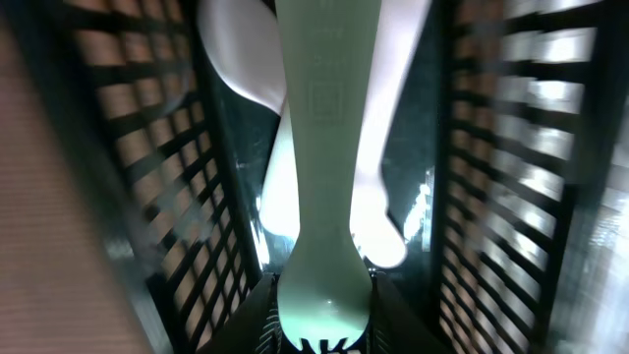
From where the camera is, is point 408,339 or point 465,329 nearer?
point 408,339

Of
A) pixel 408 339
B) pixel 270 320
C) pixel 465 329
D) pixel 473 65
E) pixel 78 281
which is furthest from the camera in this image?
pixel 78 281

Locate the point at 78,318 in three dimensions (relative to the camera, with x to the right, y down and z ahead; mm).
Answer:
(-148, 87, 195)

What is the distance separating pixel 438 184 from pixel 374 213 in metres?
0.04

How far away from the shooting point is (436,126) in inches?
5.80

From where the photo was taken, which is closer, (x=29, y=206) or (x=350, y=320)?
(x=350, y=320)

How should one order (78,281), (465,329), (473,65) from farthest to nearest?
(78,281)
(465,329)
(473,65)

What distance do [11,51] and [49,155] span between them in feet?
0.15

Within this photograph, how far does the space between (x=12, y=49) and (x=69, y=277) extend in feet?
0.40

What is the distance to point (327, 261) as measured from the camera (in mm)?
83

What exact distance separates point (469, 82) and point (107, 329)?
24.8 cm

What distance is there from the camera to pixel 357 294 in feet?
0.28

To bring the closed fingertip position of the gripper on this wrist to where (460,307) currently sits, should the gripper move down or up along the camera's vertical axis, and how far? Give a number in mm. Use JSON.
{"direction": "down", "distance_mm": 33}

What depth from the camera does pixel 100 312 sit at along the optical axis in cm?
19.4

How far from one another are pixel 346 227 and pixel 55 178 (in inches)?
6.25

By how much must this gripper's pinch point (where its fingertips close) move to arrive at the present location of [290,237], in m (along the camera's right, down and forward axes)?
(-0.013, -0.003, 0.070)

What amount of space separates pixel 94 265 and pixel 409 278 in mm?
179

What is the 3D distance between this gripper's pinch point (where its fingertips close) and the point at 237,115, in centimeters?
8.3

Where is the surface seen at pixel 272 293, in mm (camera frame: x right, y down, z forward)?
(-12, 31, 85)

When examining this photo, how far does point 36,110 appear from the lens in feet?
0.47

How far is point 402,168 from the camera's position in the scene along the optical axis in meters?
0.15

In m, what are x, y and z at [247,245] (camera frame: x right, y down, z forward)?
(-0.035, 0.033, 0.158)

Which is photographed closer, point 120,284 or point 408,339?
point 408,339

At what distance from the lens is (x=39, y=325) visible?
0.20 metres

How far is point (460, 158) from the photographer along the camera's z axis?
147mm

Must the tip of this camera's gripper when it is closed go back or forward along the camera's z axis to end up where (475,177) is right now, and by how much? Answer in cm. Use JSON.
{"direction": "forward", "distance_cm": 4.6}

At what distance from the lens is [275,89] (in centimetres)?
13.7
